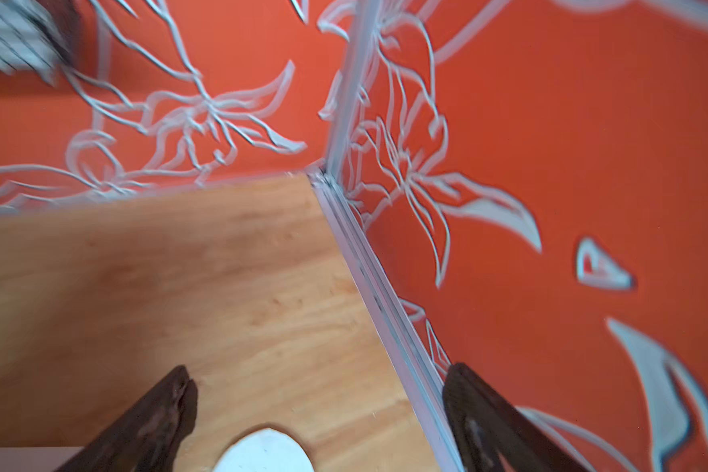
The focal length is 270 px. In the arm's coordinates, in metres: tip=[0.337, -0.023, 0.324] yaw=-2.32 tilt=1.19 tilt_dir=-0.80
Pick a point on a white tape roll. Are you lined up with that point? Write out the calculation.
White tape roll: at (265, 451)
Spot straight below the gripper: (287, 449)
Offset right in the image ≈ -0.024 m
Offset up in the image ≈ -0.002 m
Image right, in the arm's axes = (cos(yaw), sin(yaw)) = (cos(-2.32), sin(-2.32)) = (-0.681, -0.732)
Image up, in the arm's axes = (-sin(yaw), cos(yaw)) = (0.732, -0.681)
Move = offset right * image right + offset up * image up = -0.024 * (-0.681, -0.732) + (-0.002) * (0.732, -0.681) = (0.015, 0.019) m
Target = tip + move = (0.337, -0.023) + (0.015, 0.019) = (0.352, -0.004) m
Length of the move = sqrt(0.015^2 + 0.019^2) = 0.024 m
Lined up (within 0.02 m)? 0.024 >= 0.02, so no
